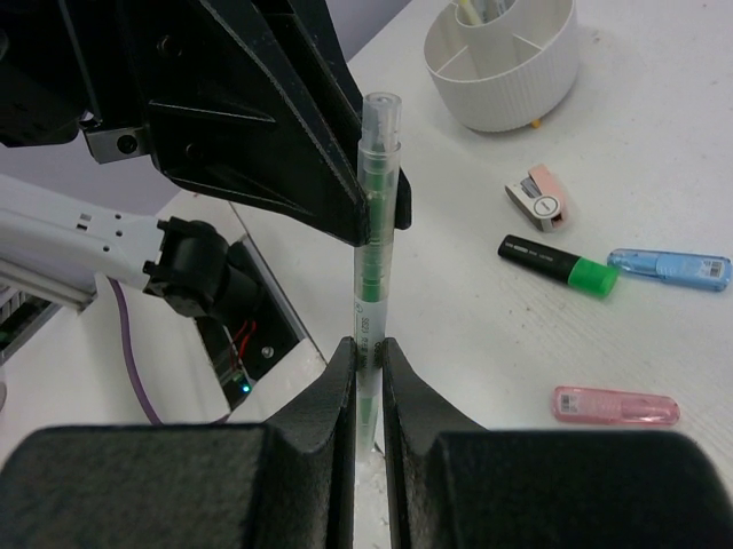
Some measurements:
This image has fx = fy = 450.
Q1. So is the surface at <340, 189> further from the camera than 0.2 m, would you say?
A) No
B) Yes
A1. A) No

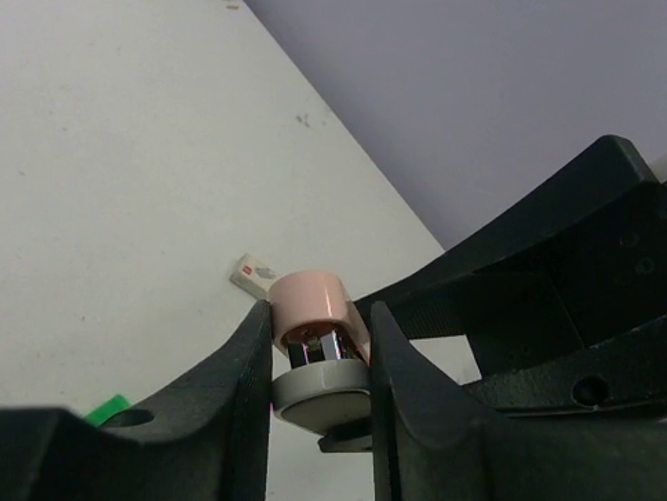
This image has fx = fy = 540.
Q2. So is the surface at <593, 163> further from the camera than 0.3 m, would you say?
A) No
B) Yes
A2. A) No

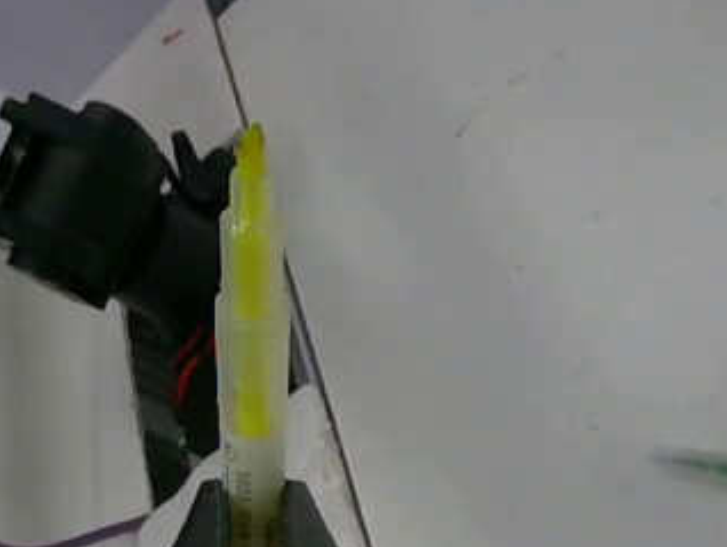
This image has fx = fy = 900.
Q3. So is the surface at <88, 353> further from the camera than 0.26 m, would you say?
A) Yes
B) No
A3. A) Yes

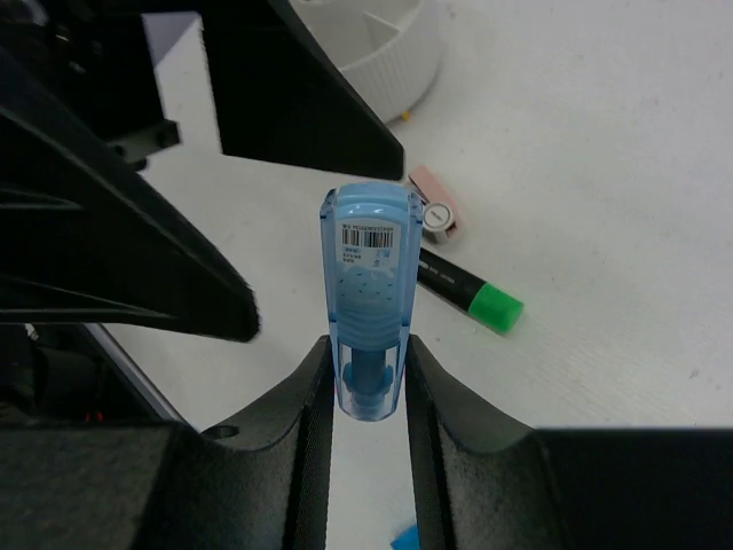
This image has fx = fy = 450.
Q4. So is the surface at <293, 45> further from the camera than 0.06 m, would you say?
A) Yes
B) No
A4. A) Yes

